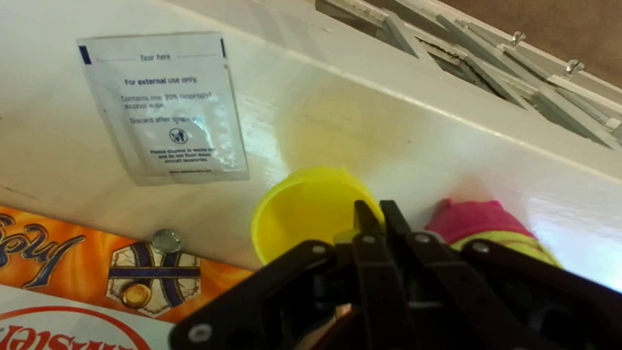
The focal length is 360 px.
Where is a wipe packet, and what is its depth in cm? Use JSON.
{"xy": [165, 106], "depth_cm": 16.8}
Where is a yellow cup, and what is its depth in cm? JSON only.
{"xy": [301, 209], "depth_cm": 18.7}
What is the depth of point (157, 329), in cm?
18.0
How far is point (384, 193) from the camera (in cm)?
20.3
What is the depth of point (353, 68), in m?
0.17
